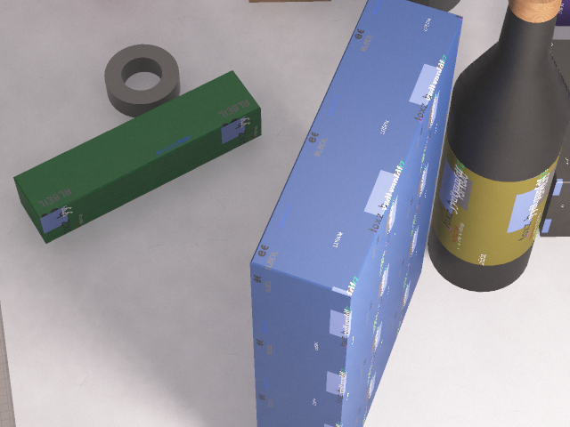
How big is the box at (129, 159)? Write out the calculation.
Physical size ~ 19.0 cm
Edges: (27, 211), (253, 98)
Apparent size = sqrt((253 - 27)**2 + (211 - 98)**2) = 253 px
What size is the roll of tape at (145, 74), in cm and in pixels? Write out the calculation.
Physical size ~ 6.0 cm
Edges: (107, 94), (175, 60)
Apparent size = sqrt((175 - 107)**2 + (94 - 60)**2) = 76 px
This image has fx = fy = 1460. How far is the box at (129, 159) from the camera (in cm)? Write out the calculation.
Distance from the camera = focal length * physical size / apparent size = 1460 * 19.0 / 253 = 109.6 cm
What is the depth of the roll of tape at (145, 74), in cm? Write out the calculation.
Distance from the camera = focal length * physical size / apparent size = 1460 * 6.0 / 76 = 115.3 cm
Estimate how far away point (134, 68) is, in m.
1.162
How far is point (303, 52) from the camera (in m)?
1.180
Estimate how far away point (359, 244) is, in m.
0.743
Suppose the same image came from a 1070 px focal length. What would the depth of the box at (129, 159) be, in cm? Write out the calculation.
Distance from the camera = focal length * physical size / apparent size = 1070 * 19.0 / 253 = 80.4 cm
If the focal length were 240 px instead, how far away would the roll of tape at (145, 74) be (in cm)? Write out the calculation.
Distance from the camera = focal length * physical size / apparent size = 240 * 6.0 / 76 = 18.9 cm
